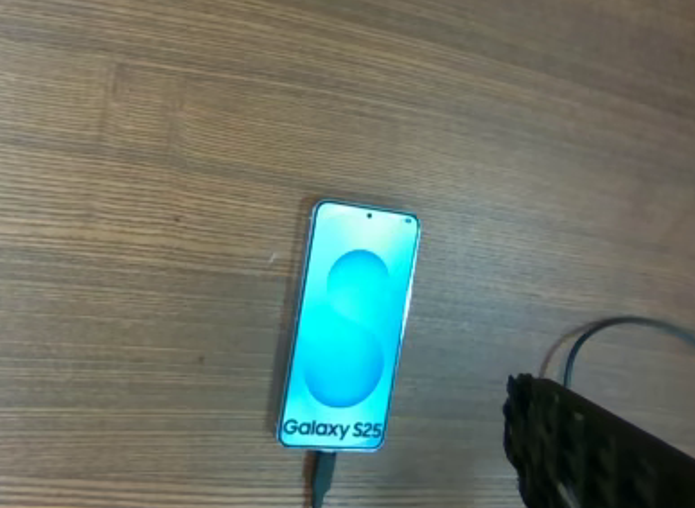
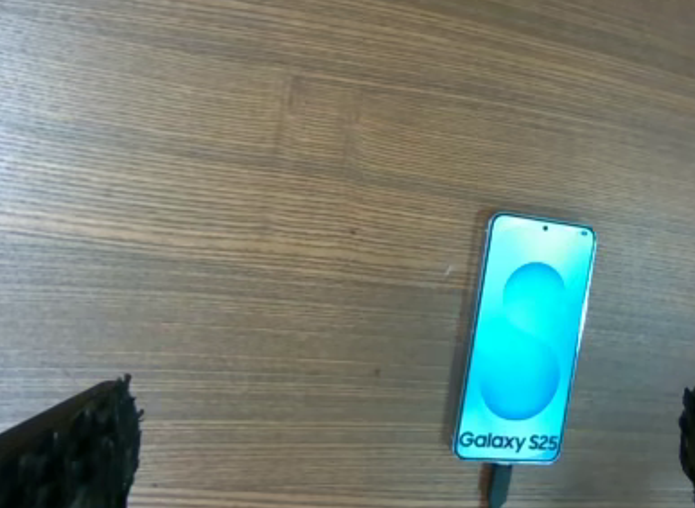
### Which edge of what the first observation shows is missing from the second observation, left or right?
right

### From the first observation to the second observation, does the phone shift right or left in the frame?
right

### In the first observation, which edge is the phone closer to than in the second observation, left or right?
left

